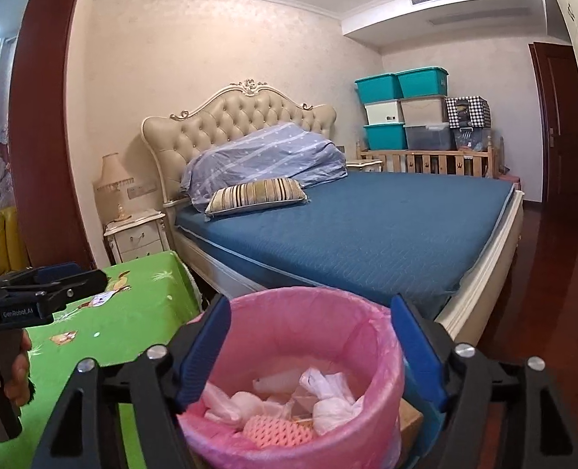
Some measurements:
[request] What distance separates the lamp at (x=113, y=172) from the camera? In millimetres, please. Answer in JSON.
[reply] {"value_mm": 1617}
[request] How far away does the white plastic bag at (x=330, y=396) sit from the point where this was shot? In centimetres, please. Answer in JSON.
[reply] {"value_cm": 24.8}
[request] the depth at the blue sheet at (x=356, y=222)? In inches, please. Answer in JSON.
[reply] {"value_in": 40.6}
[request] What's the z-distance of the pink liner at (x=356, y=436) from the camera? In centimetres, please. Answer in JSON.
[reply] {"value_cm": 13.4}
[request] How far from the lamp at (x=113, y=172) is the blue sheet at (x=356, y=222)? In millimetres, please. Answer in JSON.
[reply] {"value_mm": 1693}
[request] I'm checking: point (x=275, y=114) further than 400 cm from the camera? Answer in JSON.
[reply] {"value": false}
